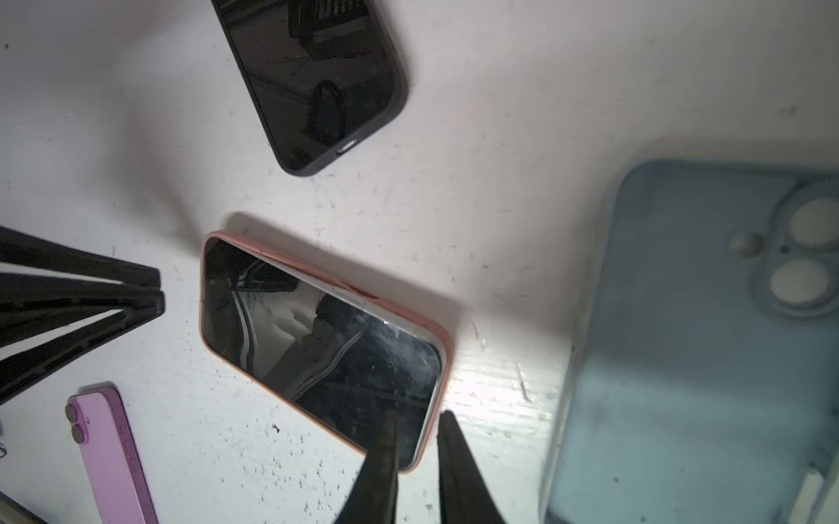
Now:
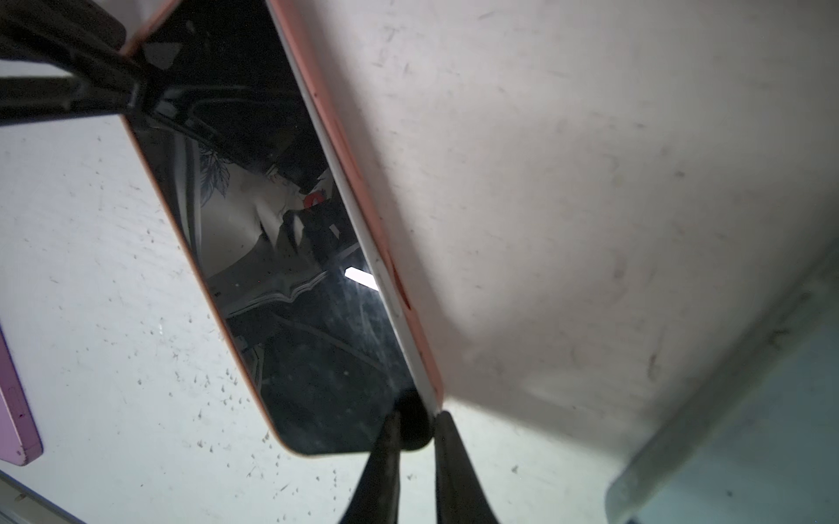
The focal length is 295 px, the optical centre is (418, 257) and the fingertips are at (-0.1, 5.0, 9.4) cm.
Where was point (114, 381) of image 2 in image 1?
[207, 483]
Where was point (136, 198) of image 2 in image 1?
[209, 351]
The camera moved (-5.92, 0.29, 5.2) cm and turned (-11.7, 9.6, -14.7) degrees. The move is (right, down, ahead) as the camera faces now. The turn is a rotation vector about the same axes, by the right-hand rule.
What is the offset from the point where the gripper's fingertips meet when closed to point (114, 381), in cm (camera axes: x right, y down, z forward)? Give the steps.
In image 1: (207, 483)
Lens distortion: small, but non-square pixels can throw off triangulation
Depth by eye ≈ 15.1 cm
Right of the camera ≈ -15.6 cm
Down from the camera ≈ 6.0 cm
Offset = (right, down, depth) - fingertips = (-15.6, 6.0, 15.1) - (-0.1, 5.0, 9.4) = (-15.5, 1.0, 5.7) cm
If I closed now, would that point be between the fingertips? no
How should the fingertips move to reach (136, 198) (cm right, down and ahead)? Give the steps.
In image 1: (209, 351)
Lens distortion: small, but non-square pixels can throw off triangulation
Depth by eye ≈ 11.9 cm
Right of the camera ≈ -11.4 cm
Down from the camera ≈ -2.2 cm
Offset = (right, down, depth) - fingertips = (-11.4, -2.2, 11.9) - (-0.1, 5.0, 9.4) = (-11.3, -7.2, 2.5) cm
If I closed now, would that point be between the fingertips? no
